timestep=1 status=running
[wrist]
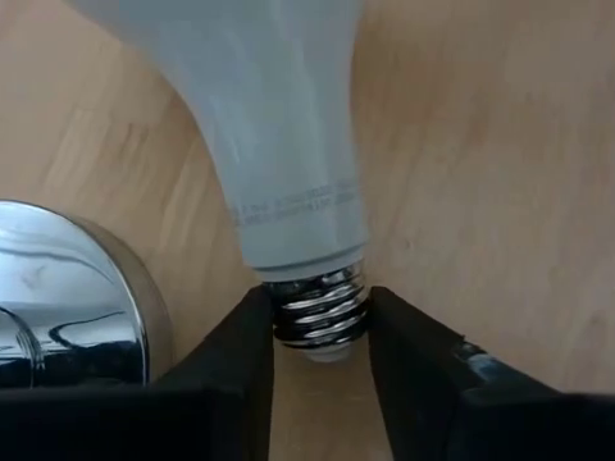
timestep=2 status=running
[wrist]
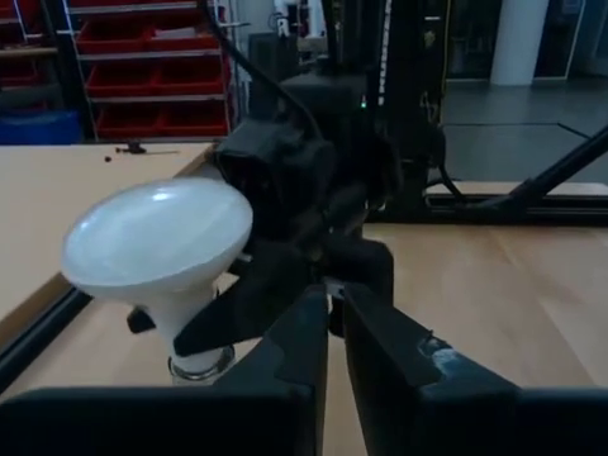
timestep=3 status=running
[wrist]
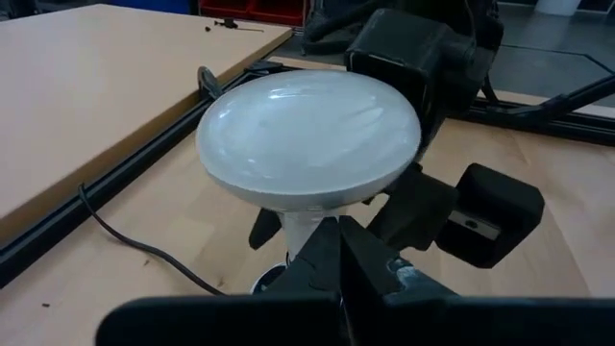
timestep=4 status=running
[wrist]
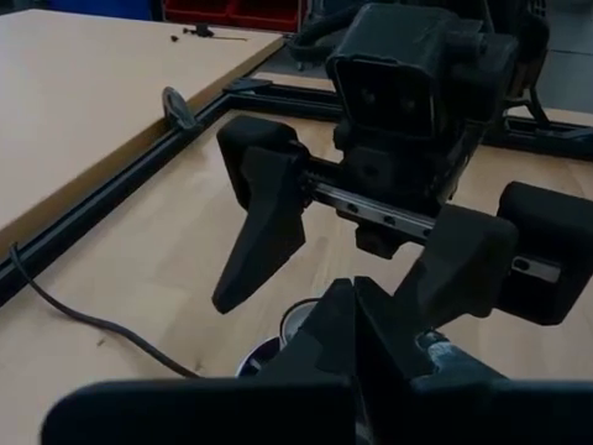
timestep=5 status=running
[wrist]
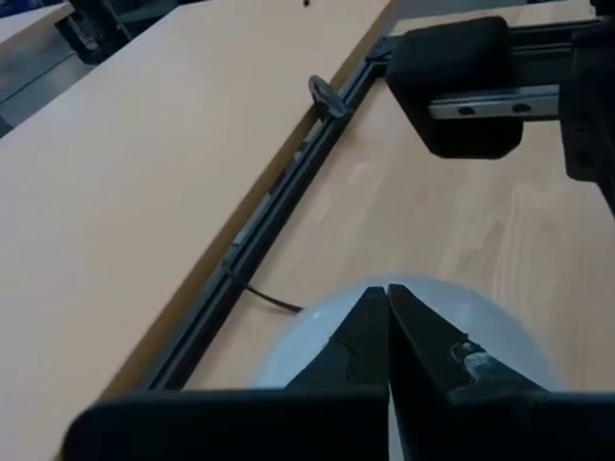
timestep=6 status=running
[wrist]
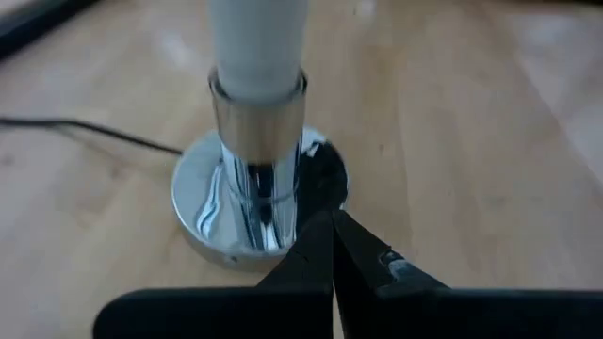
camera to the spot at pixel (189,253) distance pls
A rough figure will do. 16 centimeters.
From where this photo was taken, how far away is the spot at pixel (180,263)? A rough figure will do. 16 centimeters.
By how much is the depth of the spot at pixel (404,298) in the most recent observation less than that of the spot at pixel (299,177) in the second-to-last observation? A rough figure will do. 42 centimeters.
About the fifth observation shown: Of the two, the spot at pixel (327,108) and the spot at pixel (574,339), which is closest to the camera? The spot at pixel (574,339).
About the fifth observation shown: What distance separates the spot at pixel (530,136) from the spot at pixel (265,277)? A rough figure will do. 30 centimeters.
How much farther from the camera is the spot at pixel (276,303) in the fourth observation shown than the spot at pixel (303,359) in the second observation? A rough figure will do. 24 centimeters.
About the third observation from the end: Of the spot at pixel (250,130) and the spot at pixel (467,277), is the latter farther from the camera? Nope.
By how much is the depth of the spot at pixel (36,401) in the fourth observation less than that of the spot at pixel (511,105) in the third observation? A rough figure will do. 31 centimeters.
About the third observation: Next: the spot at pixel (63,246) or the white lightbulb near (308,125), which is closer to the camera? The white lightbulb near (308,125).
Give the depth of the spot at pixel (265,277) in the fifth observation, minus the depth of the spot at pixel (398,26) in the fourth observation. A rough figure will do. 23 centimeters.
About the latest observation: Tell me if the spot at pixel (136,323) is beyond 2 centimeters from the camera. Yep.
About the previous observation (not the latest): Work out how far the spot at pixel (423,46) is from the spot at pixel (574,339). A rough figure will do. 22 centimeters.
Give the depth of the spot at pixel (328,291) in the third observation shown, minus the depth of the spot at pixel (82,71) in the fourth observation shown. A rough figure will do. -64 centimeters.
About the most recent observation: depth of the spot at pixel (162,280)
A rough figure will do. 15 centimeters.
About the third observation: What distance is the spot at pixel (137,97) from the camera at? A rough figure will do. 51 centimeters.
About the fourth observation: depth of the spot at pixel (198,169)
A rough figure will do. 46 centimeters.
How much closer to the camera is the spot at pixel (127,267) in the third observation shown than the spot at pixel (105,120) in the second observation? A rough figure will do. 321 centimeters.
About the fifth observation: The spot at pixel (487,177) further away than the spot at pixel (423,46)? Yep.
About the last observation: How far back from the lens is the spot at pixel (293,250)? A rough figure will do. 7 centimeters.
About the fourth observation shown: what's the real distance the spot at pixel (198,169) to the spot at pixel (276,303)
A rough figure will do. 22 centimeters.
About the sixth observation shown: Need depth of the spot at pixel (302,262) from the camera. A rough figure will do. 7 centimeters.
